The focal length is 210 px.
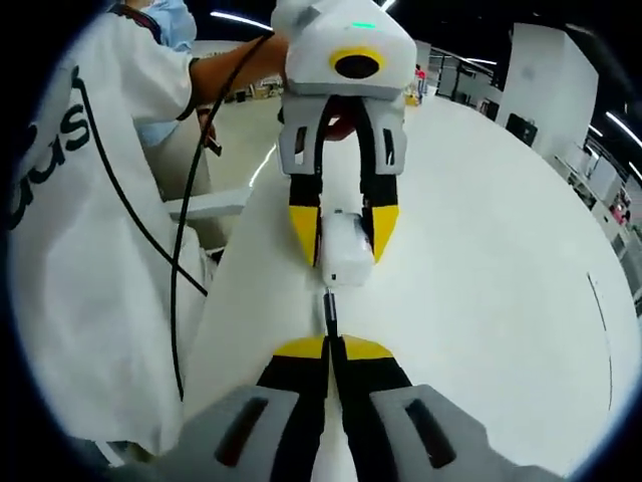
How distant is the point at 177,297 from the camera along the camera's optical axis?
20.8 cm

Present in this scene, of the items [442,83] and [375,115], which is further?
[442,83]

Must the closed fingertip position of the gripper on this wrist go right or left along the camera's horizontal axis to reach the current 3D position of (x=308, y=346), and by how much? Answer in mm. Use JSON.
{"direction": "left", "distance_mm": 23}

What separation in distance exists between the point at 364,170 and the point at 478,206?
8.13 inches

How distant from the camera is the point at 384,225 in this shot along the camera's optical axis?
0.512 feet

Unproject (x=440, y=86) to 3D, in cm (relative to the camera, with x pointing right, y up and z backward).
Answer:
(315.0, 462.7, -431.4)

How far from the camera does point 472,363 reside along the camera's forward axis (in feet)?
0.389

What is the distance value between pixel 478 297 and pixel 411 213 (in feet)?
0.385

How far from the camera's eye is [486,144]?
1.595 feet

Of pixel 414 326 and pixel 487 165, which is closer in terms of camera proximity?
pixel 414 326

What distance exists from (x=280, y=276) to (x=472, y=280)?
0.176m

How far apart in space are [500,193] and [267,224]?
37.9cm

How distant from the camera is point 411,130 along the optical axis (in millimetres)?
439

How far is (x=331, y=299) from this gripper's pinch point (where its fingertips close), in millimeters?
25

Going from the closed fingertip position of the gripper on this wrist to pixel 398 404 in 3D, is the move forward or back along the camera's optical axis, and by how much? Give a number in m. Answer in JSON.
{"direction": "back", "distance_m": 0.077}

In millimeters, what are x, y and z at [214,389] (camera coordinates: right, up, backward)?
(-82, -99, -103)

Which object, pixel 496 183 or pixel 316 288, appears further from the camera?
pixel 496 183

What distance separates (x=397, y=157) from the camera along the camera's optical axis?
142 millimetres

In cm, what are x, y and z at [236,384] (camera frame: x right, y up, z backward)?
(-6.5, -9.4, -10.9)

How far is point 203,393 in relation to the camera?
0.099 metres

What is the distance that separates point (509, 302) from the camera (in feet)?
0.495

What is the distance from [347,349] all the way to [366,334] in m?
0.049

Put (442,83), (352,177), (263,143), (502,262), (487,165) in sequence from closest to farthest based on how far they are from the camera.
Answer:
(502,262) < (352,177) < (487,165) < (263,143) < (442,83)

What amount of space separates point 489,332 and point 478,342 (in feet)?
0.052

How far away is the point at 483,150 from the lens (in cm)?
43.2

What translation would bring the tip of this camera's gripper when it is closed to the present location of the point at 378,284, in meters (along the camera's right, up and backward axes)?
(0.025, 0.023, -0.038)

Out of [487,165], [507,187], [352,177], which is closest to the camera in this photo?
[352,177]
